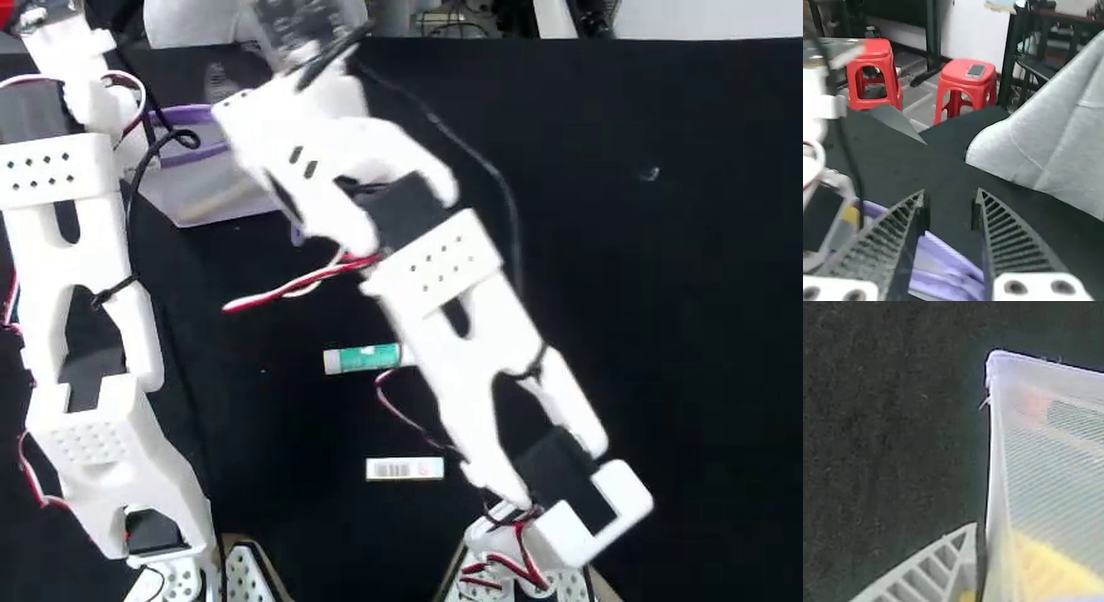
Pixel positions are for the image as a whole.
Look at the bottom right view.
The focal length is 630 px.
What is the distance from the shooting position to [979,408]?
25.3cm

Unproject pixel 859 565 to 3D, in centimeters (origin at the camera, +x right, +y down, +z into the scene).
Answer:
(-3.7, 4.5, 26.2)

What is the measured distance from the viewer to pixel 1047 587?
0.328 ft

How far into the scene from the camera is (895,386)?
0.836 ft

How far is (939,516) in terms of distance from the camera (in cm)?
25.8

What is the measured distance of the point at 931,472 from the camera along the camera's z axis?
25.6cm

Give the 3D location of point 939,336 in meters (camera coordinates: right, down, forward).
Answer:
(-0.005, -0.045, 0.251)

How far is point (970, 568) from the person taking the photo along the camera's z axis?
120 millimetres

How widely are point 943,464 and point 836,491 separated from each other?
0.04 metres

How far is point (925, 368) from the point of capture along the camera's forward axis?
25.3 centimetres

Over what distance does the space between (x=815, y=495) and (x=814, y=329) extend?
0.213 ft

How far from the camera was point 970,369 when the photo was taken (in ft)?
0.82

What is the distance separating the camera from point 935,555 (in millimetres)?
120

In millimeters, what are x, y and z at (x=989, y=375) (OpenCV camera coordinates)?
(14, -30, 245)

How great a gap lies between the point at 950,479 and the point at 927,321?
6.3 centimetres

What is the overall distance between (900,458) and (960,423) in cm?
2.7
